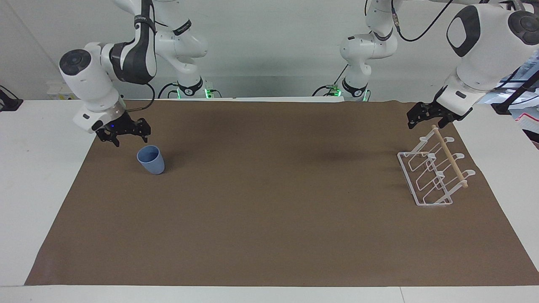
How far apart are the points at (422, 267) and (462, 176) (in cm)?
31.6
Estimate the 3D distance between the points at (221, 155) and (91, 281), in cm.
57.6
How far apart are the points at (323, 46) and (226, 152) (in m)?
1.076
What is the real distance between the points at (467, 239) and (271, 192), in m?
0.684
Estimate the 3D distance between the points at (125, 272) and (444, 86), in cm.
100.8
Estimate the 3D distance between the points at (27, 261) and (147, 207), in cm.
37.1
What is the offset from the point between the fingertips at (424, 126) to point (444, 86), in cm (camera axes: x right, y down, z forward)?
-6.3, -7.1, -18.0
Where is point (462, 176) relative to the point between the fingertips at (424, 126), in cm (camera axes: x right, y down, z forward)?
15.2, 15.3, 5.2
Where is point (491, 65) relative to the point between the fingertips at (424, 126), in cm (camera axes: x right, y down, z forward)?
-2.8, -9.2, -26.2
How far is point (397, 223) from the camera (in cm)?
90.0
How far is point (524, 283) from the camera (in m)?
0.807
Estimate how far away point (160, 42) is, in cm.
107.9
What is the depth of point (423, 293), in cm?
77.5
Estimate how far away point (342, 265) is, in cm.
81.9
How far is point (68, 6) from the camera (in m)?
1.438
